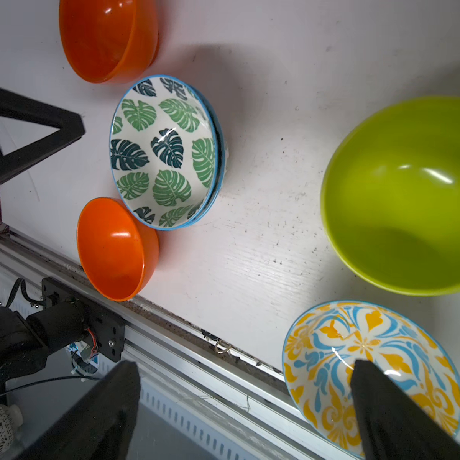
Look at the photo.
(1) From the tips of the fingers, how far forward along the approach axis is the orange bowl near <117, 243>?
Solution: 8 inches.
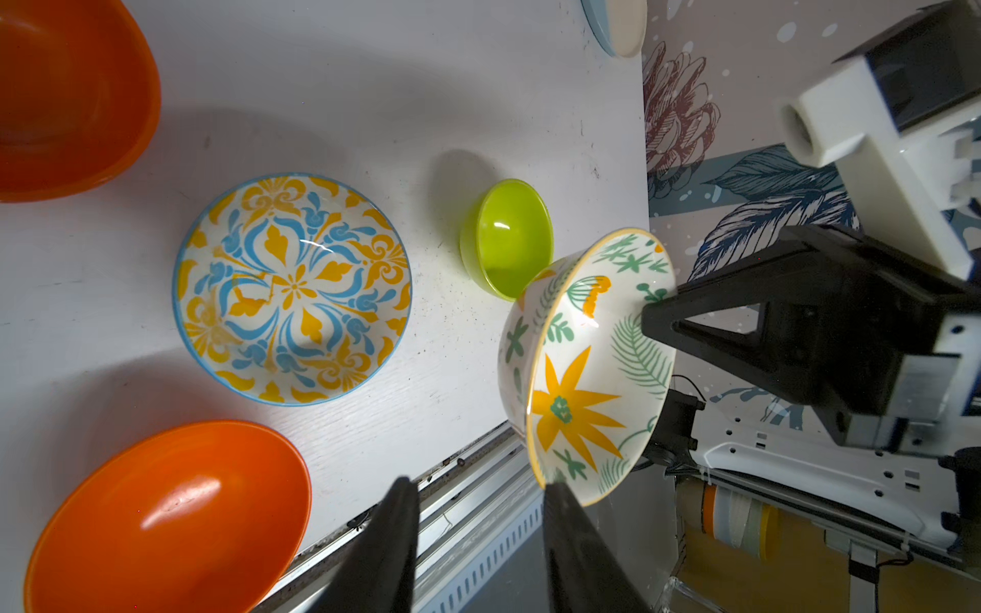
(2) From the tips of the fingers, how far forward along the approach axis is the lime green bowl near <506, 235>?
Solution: 12 inches.
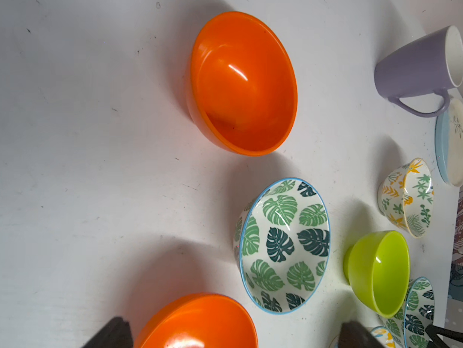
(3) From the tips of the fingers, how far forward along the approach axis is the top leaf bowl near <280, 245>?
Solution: 7 inches.
